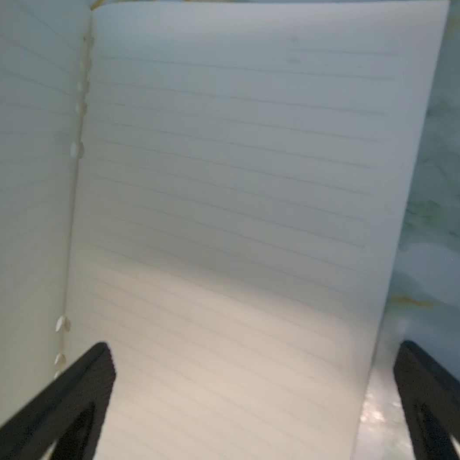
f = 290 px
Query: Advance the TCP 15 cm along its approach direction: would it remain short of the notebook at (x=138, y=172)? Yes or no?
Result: No
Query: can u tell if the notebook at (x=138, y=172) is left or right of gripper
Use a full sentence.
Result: Relative to my fingers, the notebook at (x=138, y=172) is on my left.
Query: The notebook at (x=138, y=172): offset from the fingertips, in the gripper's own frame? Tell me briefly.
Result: You'd move 4.8 cm left, 3.5 cm up and 6.2 cm forward.
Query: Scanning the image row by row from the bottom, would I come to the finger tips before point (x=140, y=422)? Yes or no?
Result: No.
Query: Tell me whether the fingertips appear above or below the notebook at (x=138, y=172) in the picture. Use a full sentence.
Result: The fingertips appear below the notebook at (x=138, y=172) in the picture.
